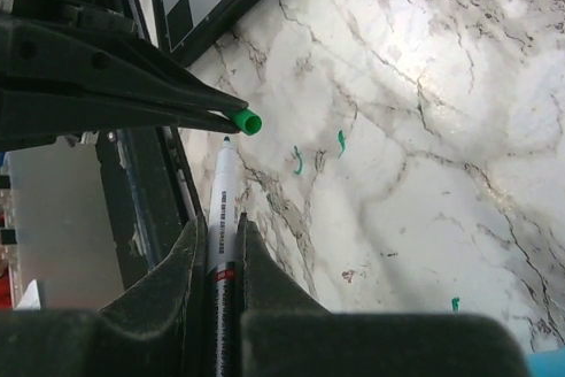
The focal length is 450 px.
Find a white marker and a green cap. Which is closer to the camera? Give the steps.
White marker: pixel (225, 187), depth: about 16.2 cm
Green cap: pixel (246, 118), depth: about 23.7 cm
Depths: 16.2 < 23.7
Closer to the camera: white marker
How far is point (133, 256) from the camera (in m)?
0.444
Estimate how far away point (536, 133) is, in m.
0.182
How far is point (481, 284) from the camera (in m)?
0.196
